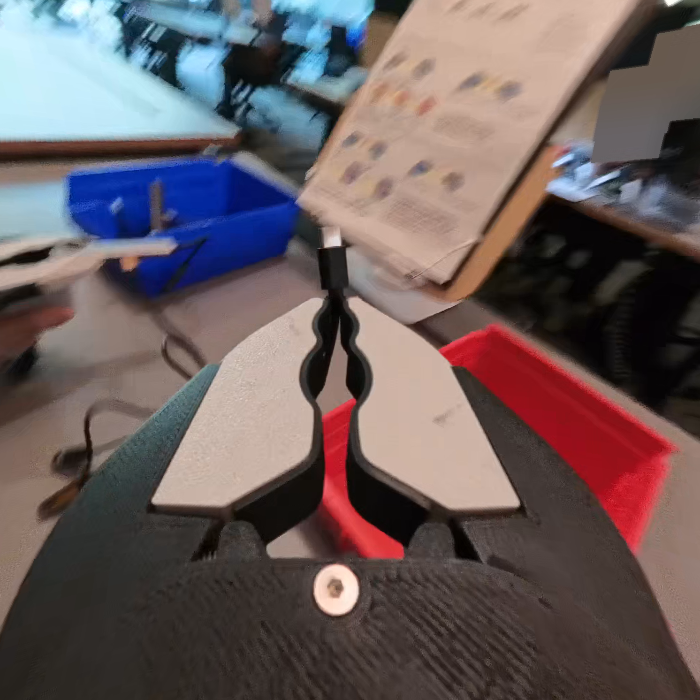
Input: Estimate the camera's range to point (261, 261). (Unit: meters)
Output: approximately 0.644 m
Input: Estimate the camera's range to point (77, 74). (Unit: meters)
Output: approximately 1.097 m
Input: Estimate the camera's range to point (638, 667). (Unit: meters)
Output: approximately 0.050 m
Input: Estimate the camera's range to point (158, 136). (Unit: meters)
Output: approximately 0.852 m
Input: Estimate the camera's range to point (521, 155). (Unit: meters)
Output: approximately 0.465 m
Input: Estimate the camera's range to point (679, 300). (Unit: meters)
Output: approximately 1.604 m
